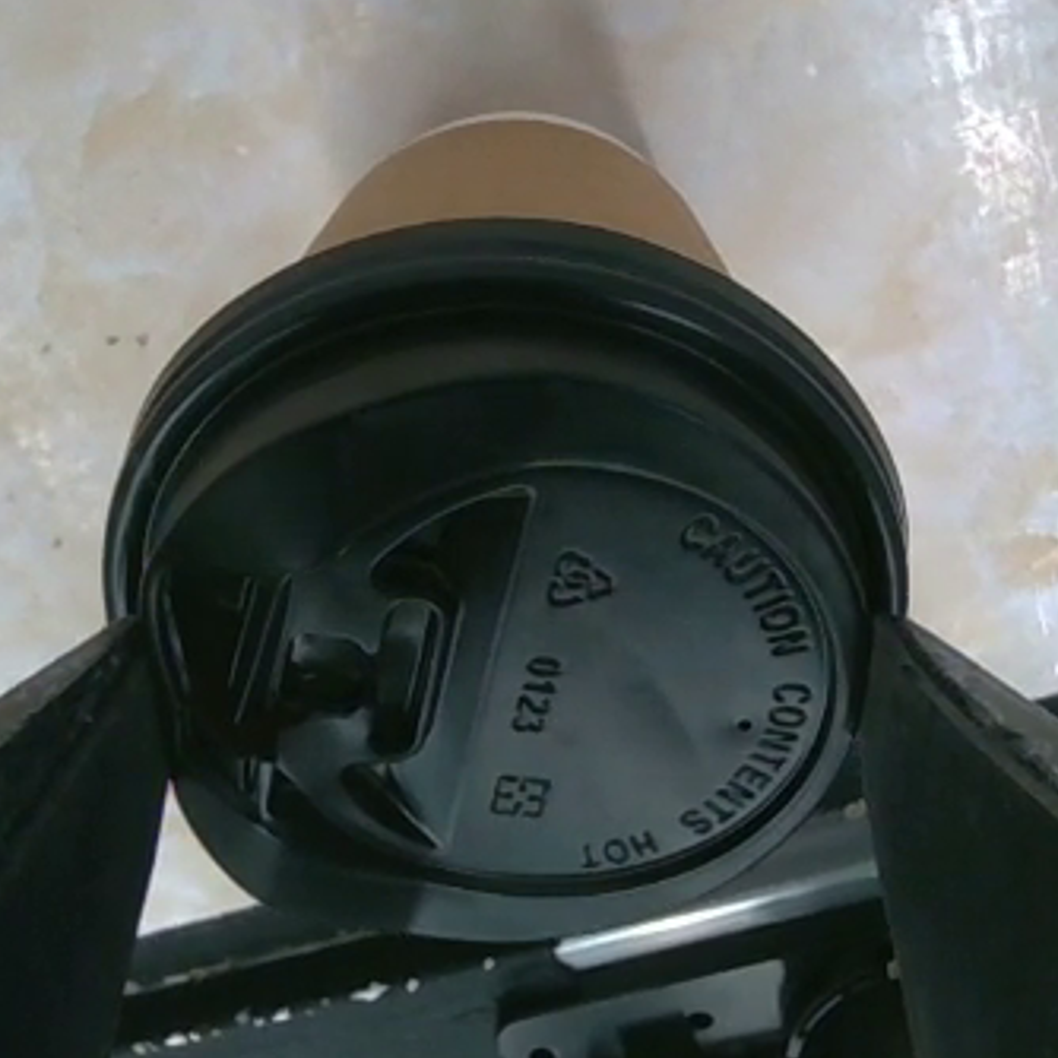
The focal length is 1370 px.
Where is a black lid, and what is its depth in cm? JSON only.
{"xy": [505, 514], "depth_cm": 13.1}
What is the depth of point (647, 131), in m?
0.23
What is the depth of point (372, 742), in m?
0.14
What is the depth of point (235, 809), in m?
0.15
